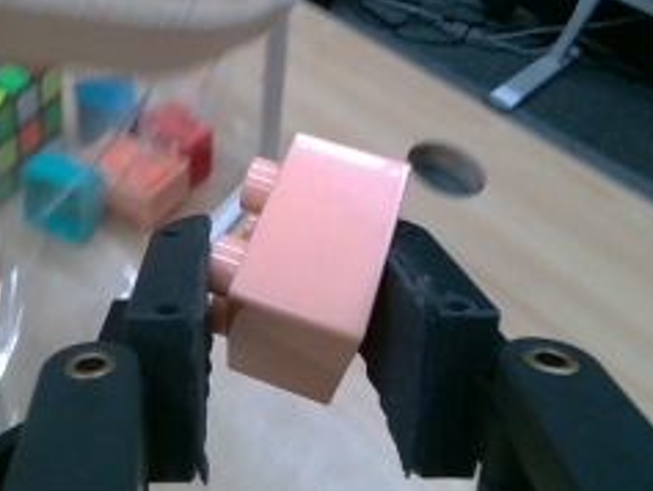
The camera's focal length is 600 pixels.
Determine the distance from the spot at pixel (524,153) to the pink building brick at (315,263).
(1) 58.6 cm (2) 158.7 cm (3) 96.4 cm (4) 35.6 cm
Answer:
4
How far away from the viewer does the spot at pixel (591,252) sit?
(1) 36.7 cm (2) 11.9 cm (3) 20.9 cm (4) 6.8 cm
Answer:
1
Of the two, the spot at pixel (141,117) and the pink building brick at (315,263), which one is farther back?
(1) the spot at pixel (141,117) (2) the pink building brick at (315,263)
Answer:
1
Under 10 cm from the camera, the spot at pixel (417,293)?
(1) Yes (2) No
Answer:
1
